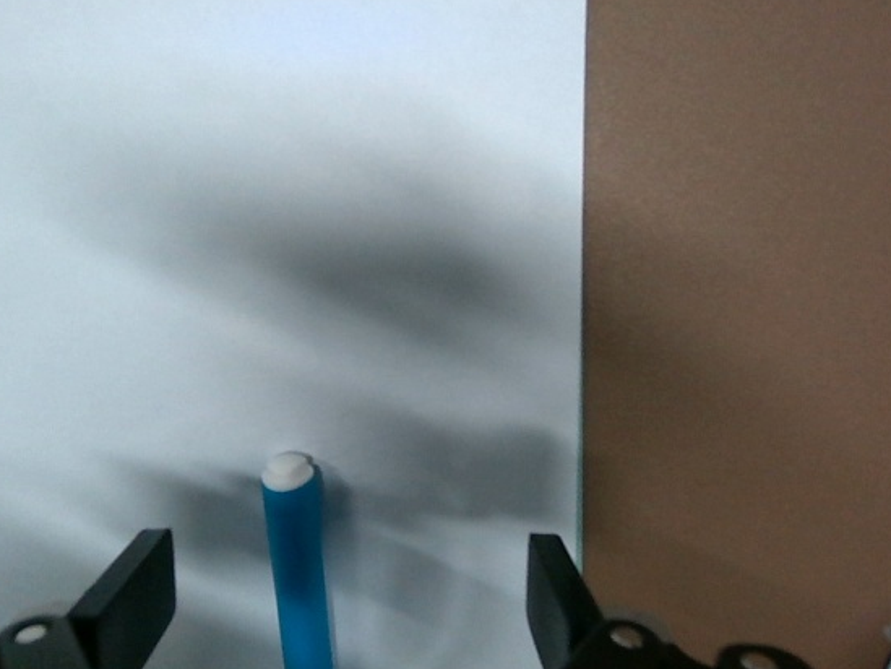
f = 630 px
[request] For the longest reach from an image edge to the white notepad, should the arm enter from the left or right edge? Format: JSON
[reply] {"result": "right"}
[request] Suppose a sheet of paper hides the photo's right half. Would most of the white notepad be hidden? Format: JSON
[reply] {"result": "no"}
